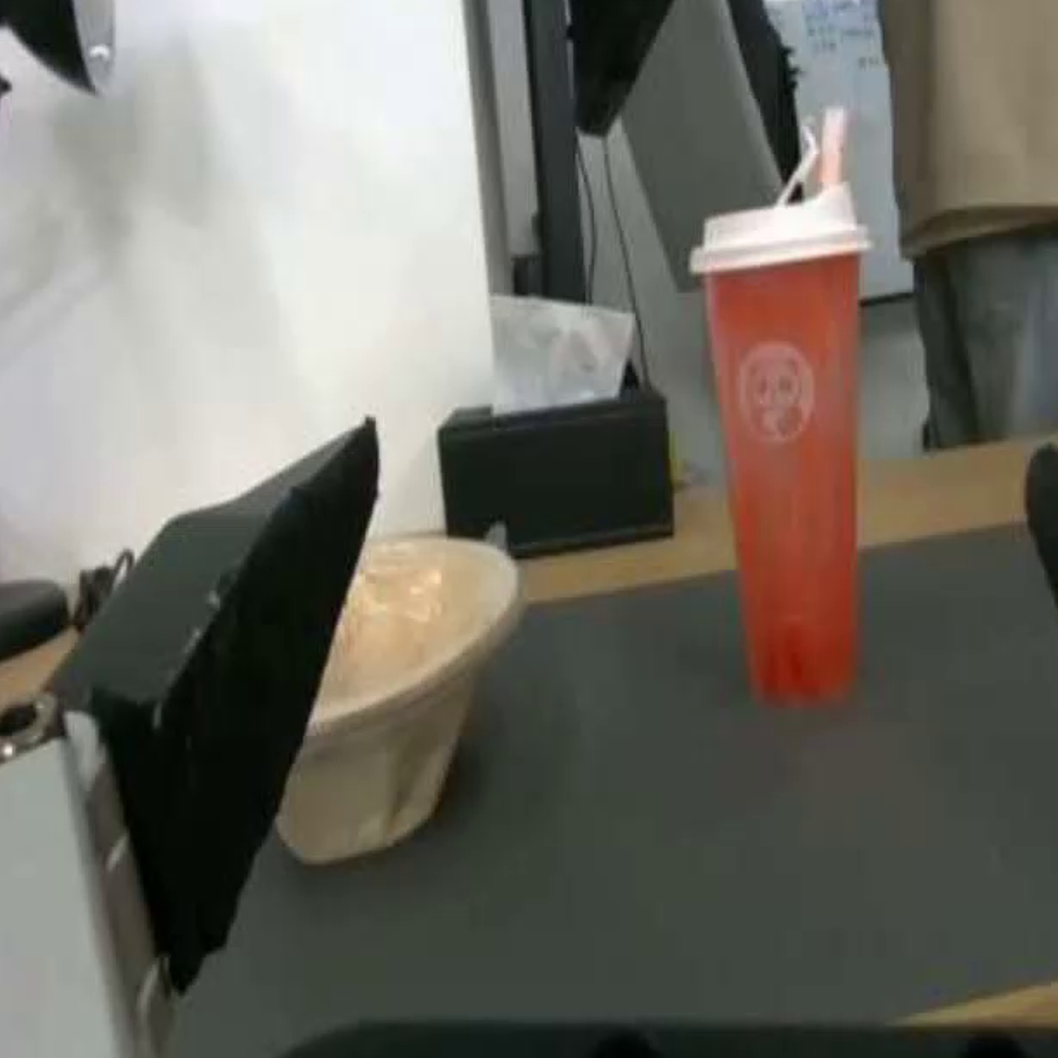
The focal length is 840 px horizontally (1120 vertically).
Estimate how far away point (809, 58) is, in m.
2.930
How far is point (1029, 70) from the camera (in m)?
1.179
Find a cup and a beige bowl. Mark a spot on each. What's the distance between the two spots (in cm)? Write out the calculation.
Cup: at (776, 267), depth ≈ 38.7 cm
Beige bowl: at (430, 608), depth ≈ 46.7 cm
Difference across the image ≈ 22.0 cm
Depth difference = 46.7 − 38.7 = 8.0 cm
Distance = √(difference across the image² + depth difference²) = √(22.0² + 8.0²) = 23.4 cm
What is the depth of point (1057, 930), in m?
0.261
